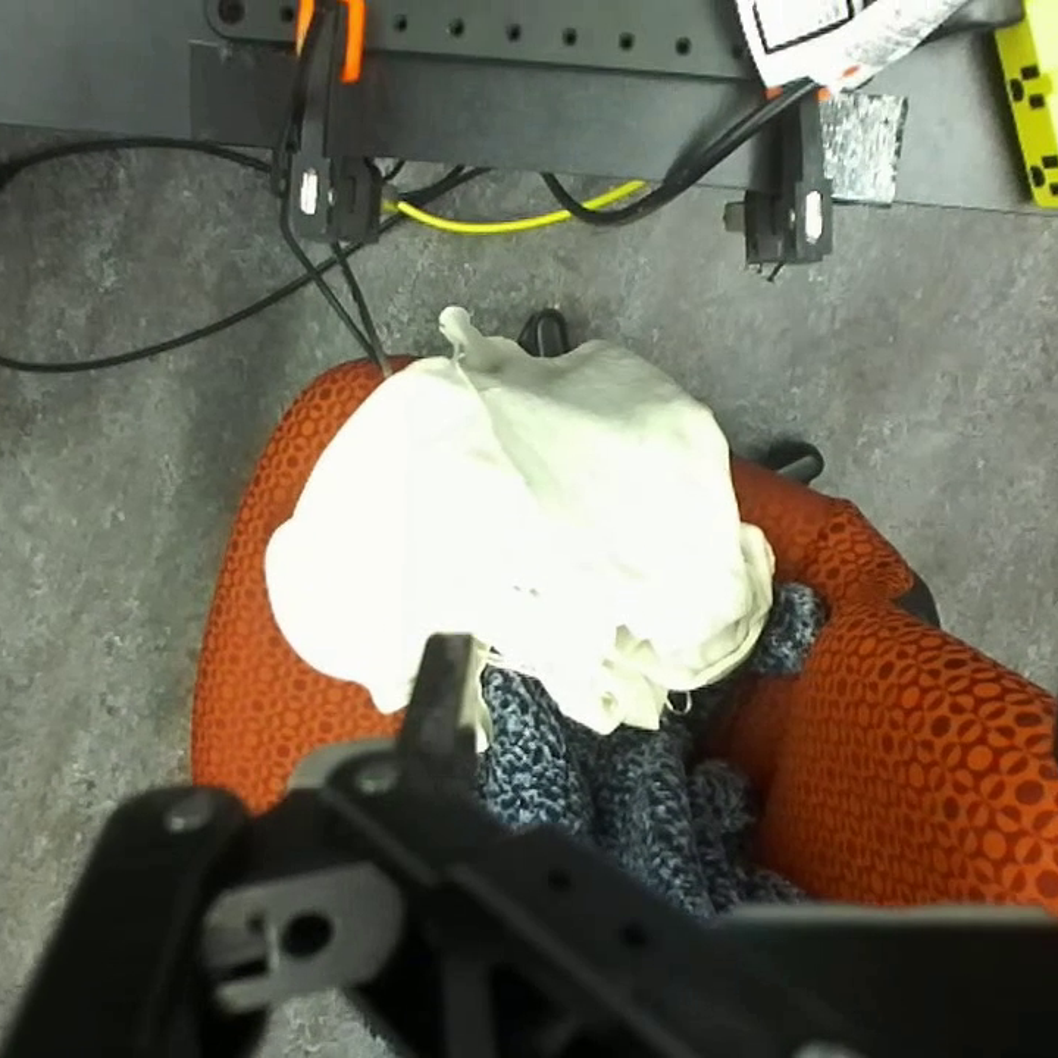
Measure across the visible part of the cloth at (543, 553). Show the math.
Real size ≈ 34.3 cm
Opposite edges: (342, 427), (727, 670)
Size in pixels = sqrt((727 - 342)^2 + (670 - 427)^2) = 455 px
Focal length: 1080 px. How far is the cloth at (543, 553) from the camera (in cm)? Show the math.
Depth = focal length * real size / size in pixels = 1080 * 34.3 / 455 = 81.4 cm
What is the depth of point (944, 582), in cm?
138.4
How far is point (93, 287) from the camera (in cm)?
131.9
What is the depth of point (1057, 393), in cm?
130.5
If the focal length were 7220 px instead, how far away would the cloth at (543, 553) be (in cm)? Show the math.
Depth = focal length * real size / size in pixels = 7220 * 34.3 / 455 = 544.3 cm
